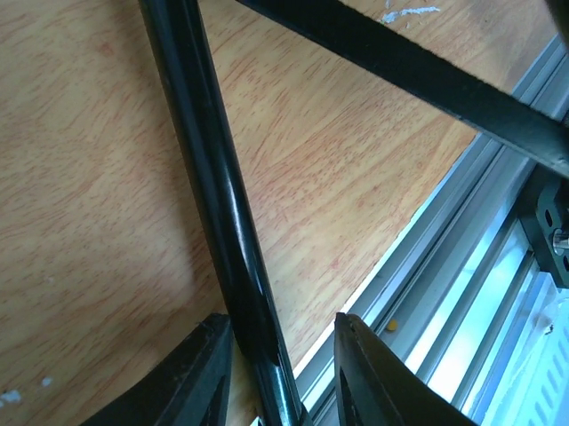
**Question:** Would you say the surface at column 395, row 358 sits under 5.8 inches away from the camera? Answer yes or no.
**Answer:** Yes.

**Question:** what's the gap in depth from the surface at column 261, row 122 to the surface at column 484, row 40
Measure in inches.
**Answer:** 3.1 inches.

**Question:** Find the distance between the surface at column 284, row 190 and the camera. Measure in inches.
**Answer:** 4.5 inches.

